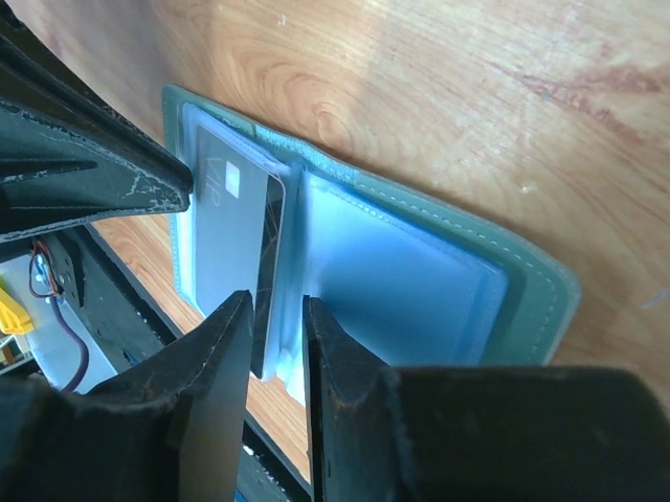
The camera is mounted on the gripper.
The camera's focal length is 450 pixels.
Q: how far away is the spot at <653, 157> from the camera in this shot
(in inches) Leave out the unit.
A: 3.2
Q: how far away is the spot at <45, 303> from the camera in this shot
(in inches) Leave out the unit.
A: 20.6
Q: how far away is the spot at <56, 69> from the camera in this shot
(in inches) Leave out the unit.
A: 5.6
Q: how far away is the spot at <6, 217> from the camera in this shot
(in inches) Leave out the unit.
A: 6.1
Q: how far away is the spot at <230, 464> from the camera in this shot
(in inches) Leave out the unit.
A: 4.3
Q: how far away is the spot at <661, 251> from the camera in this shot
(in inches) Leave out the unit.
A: 3.4
